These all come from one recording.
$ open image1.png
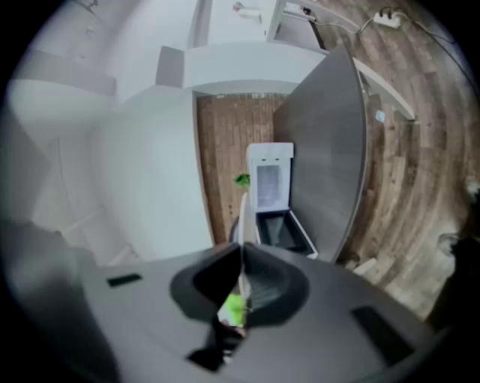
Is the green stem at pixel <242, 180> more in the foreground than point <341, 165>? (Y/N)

N

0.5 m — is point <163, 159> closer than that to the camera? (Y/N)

N

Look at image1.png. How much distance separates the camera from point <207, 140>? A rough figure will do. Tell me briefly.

Depth: 0.94 m.

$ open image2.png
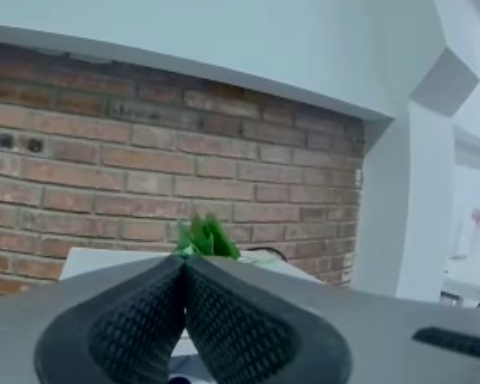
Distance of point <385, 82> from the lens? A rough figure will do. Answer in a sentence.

It's roughly 0.83 m from the lens.

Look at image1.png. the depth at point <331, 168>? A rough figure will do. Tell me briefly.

Looks like 0.33 m.

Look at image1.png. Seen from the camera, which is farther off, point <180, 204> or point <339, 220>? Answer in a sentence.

The more distant is point <180, 204>.

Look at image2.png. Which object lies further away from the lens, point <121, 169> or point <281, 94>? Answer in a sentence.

Point <281, 94> is more distant.

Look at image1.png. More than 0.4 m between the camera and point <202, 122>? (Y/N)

Y

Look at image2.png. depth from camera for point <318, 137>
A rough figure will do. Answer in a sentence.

It's about 0.86 m away.

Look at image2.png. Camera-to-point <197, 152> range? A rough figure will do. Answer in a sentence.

It's about 0.66 m away.

